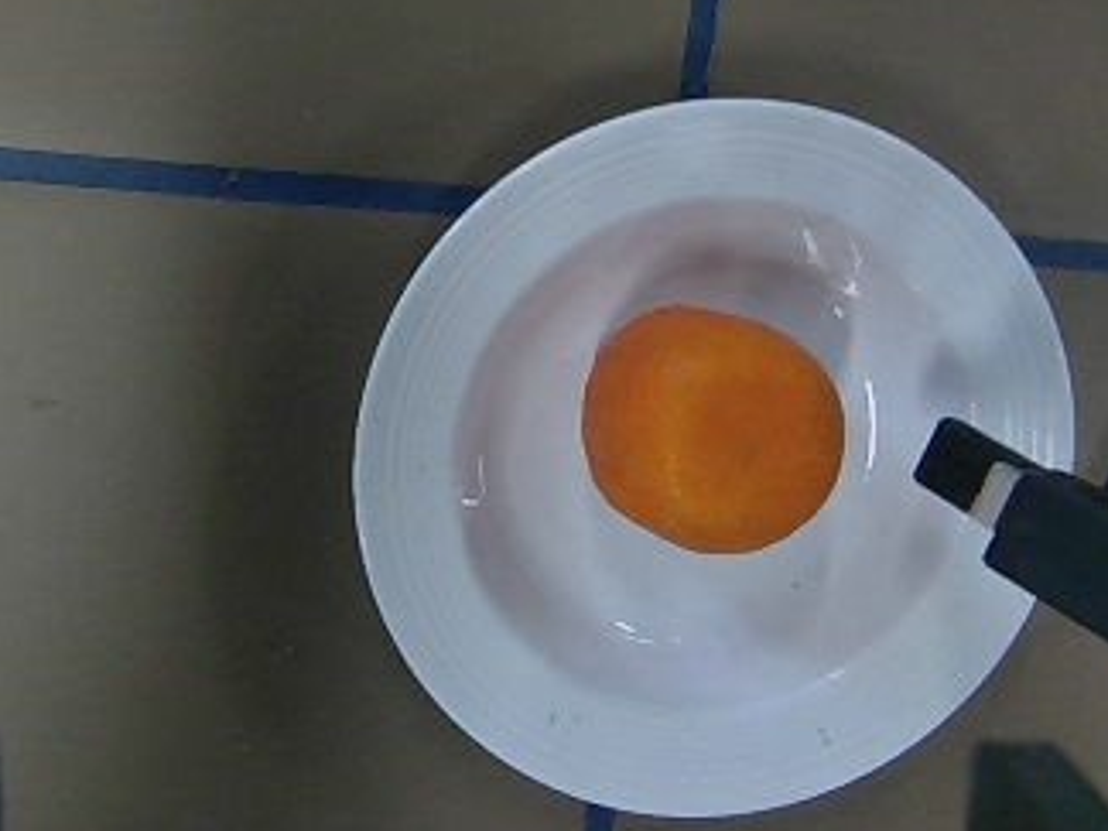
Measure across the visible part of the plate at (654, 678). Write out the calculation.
Physical size ≈ 22.2 cm
Edges: (615, 804), (802, 107)
Apparent size = √((802 − 615)² + (804 − 107)²) = 722 px
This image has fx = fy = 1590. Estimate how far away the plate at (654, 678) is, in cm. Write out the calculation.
Depth = focal length × physical size ÷ apparent size = 1590 × 22.2 ÷ 722 = 48.9 cm
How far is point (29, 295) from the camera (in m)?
0.482
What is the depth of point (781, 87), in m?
0.500
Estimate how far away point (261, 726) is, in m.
0.509
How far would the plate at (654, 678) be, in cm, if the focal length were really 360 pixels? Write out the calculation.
Depth = focal length × physical size ÷ apparent size = 360 × 22.2 ÷ 722 = 11.1 cm
